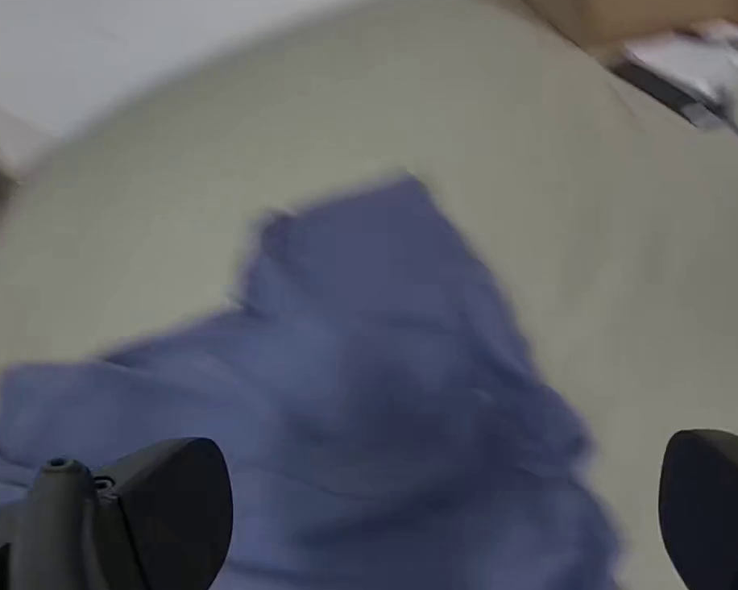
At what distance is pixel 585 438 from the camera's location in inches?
10.35

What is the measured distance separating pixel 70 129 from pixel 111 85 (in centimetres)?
21.1

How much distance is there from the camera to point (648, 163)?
368 millimetres

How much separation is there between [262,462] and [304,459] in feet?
0.11

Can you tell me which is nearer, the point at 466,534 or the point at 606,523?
the point at 606,523

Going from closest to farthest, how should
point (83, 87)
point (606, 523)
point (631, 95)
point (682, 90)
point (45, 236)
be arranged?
point (606, 523)
point (682, 90)
point (631, 95)
point (45, 236)
point (83, 87)

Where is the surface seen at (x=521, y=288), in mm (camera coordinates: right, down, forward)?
(118, -3, 344)

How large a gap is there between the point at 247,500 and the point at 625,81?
1.906 ft

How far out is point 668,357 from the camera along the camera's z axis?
26.8cm

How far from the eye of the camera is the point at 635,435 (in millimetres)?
250

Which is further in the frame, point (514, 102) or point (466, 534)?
point (514, 102)

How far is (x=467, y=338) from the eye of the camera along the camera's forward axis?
13.01 inches

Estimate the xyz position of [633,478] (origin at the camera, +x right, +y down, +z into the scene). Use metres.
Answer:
(0.156, 0.118, 0.237)

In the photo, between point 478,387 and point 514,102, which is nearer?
point 478,387

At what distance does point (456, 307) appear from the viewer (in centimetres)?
34.9

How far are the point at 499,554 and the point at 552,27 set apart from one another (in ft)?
2.30

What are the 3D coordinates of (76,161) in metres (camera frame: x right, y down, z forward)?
(-0.739, -0.299, 0.971)

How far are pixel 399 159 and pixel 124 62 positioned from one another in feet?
3.16

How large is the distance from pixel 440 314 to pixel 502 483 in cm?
13.8

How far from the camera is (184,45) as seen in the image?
99.2 centimetres

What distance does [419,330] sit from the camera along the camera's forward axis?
351 millimetres

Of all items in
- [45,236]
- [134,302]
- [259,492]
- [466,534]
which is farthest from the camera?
[45,236]

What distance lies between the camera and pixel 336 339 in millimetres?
370
